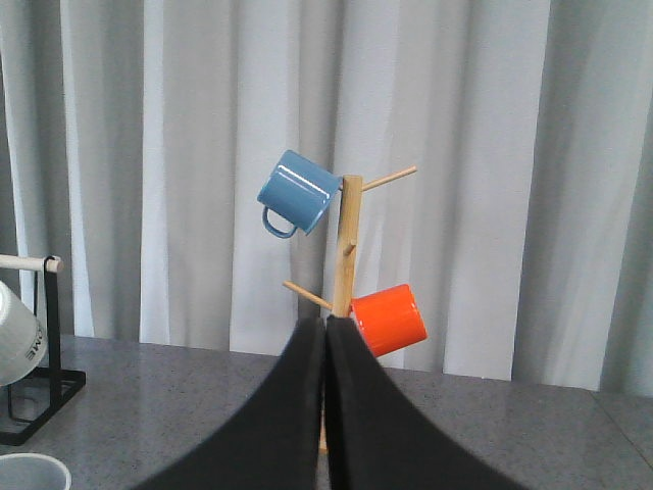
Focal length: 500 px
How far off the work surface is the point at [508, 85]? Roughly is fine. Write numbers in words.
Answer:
Forty centimetres.
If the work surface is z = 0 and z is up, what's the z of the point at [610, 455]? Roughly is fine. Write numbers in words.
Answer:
Zero centimetres.
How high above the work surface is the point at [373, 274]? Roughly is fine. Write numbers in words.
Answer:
Fourteen centimetres.
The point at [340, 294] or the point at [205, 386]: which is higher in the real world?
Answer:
The point at [340, 294].
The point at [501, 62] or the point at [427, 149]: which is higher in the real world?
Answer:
The point at [501, 62].
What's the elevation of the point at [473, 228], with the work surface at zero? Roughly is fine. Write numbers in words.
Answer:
Twenty-one centimetres.
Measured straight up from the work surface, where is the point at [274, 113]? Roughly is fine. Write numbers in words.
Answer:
Thirty-four centimetres.
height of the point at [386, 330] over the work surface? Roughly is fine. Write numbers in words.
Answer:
Thirteen centimetres.
